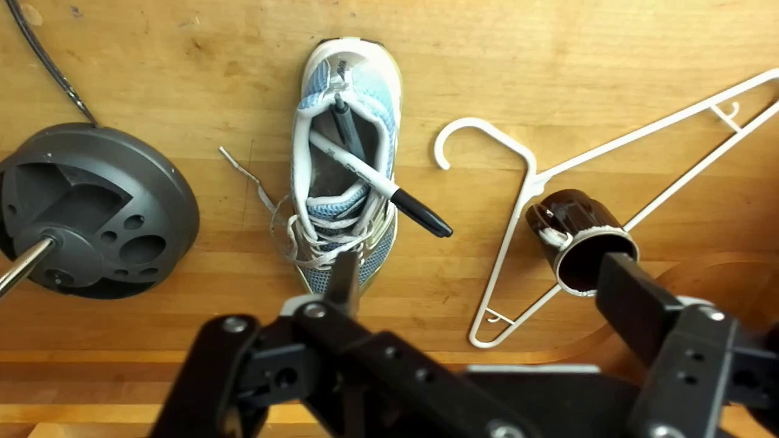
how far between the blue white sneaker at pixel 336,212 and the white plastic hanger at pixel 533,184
Close to 8.5 in.
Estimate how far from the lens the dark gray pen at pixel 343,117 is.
It's about 11.7 in away.
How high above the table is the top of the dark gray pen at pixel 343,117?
It reaches 4.3 in.
